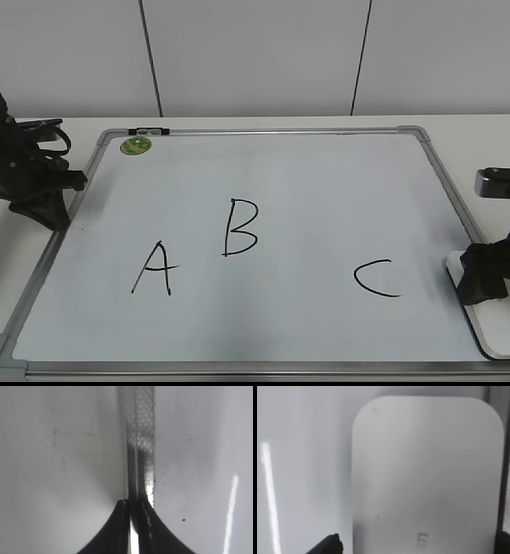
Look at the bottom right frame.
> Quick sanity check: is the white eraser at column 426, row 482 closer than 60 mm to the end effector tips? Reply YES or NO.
YES
